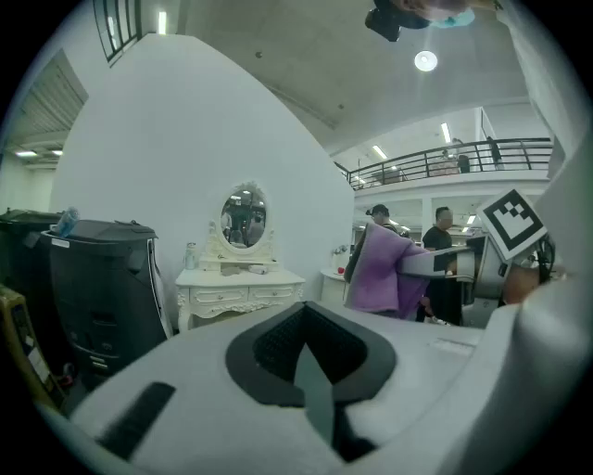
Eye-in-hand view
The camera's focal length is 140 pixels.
(1) From this vantage point, how far off is the surface at (201, 151)? [inches] Roughly is fine.
Solution: 39 in
(2) Estimate the true distance between the surface at (215, 179) and the surface at (378, 233). [inches] Roughly is fine.
Solution: 53 in
(3) I'd like the distance from the camera to the surface at (295, 286). [inches] Roughly is fine.
Solution: 45 in
(4) Depth check: is the surface at (346, 139) in front of the surface at (215, 179) from the camera's point of view?
Solution: no
(5) Of the two, the surface at (217, 218) and the surface at (259, 256), which one is farther back?
Solution: the surface at (259, 256)
(6) What distance is the surface at (378, 233) from the camera at? [inches] Roughly is fine.
Solution: 7 in
(7) What distance is there between the surface at (346, 139) and the surface at (201, 151)? [inches] Roughly is fine.
Solution: 180 in
